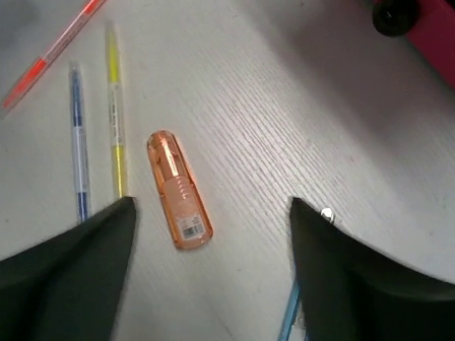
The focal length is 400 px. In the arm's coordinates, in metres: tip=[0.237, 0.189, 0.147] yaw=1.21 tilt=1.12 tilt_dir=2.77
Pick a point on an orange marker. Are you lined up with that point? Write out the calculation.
Orange marker: pixel (191, 229)
Where the gripper would land if lowered vertically: (216, 229)
Offset right in the picture ≈ -0.016 m
Offset up in the picture ≈ -0.002 m
Picture right, in the arm's axes = (cos(yaw), sin(yaw)) = (cos(1.21), sin(1.21)) = (0.353, 0.936)
Picture up, in the arm's axes = (-sin(yaw), cos(yaw)) = (-0.936, 0.353)
Move = offset right × picture right + offset up × picture up = -0.016 × (0.353, 0.936) + (-0.002) × (-0.936, 0.353) = (-0.004, -0.016) m
Target = tip + move = (0.237, 0.189) + (-0.004, -0.016) = (0.233, 0.173) m
Length of the move = √((-0.004)² + (-0.016)²) = 0.016 m
Lined up (within 0.02 m)? 0.016 < 0.02, so yes
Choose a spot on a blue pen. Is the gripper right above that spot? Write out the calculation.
Blue pen: pixel (80, 160)
Where the gripper would land if lowered vertically: (216, 229)
Offset right in the picture ≈ -0.096 m
Offset up in the picture ≈ 0.046 m
Picture right, in the arm's axes = (cos(yaw), sin(yaw)) = (cos(1.21), sin(1.21)) = (0.353, 0.936)
Picture up, in the arm's axes = (-sin(yaw), cos(yaw)) = (-0.936, 0.353)
Move = offset right × picture right + offset up × picture up = -0.096 × (0.353, 0.936) + 0.046 × (-0.936, 0.353) = (-0.077, -0.074) m
Target = tip + move = (0.237, 0.189) + (-0.077, -0.074) = (0.160, 0.115) m
Length of the move = √((-0.077)² + (-0.074)²) = 0.107 m
Lined up (within 0.02 m)? 0.107 ≥ 0.02, so no
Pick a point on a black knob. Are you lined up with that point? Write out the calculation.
Black knob: pixel (396, 11)
Where the gripper would land if lowered vertically: (216, 229)
Offset right in the picture ≈ 0.121 m
Offset up in the picture ≈ 0.144 m
Picture right, in the arm's axes = (cos(yaw), sin(yaw)) = (cos(1.21), sin(1.21)) = (0.353, 0.936)
Picture up, in the arm's axes = (-sin(yaw), cos(yaw)) = (-0.936, 0.353)
Move = offset right × picture right + offset up × picture up = 0.121 × (0.353, 0.936) + 0.144 × (-0.936, 0.353) = (-0.092, 0.164) m
Target = tip + move = (0.237, 0.189) + (-0.092, 0.164) = (0.145, 0.353) m
Length of the move = √((-0.092)² + 0.164²) = 0.188 m
Lined up (within 0.02 m)? 0.188 ≥ 0.02, so no
